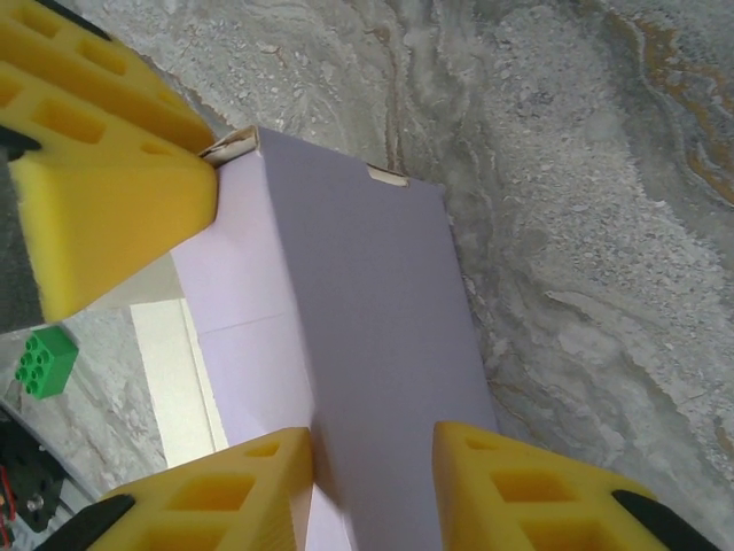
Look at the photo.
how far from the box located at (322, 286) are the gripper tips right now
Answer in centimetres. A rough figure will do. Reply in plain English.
The straight-line distance between the gripper tips and the box located at (322, 286) is 4 cm.
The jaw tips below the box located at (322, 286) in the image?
Yes.
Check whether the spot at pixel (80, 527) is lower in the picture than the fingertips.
Yes.
